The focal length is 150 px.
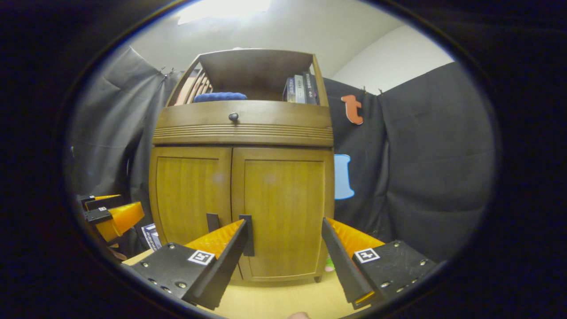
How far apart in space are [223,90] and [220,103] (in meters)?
0.575

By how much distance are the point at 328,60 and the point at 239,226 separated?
2.557 m

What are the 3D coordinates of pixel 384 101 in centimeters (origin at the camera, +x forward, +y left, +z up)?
(92.1, -89.8, 62.5)

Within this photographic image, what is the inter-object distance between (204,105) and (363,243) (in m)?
0.482

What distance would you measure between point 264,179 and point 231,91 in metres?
0.764

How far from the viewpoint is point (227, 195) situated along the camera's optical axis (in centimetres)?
33.6

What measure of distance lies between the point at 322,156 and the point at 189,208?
407 mm

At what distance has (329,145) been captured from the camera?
382mm

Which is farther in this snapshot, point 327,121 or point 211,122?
point 327,121

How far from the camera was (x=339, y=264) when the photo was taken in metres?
0.075

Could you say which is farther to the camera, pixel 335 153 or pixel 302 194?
pixel 335 153

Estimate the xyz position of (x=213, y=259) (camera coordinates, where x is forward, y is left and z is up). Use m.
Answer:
(0.065, 0.047, -0.073)

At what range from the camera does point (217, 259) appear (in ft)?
0.225

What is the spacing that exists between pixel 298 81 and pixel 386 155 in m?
0.849

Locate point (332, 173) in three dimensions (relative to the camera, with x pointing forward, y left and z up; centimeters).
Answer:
(38.0, -13.6, -3.3)

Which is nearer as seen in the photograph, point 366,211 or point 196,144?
point 196,144

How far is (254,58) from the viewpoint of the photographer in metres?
0.536

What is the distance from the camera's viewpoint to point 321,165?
15.01 inches

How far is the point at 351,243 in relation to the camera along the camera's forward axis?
0.090 m

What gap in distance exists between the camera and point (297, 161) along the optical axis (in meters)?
0.373

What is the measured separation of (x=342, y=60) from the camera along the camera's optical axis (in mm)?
1570
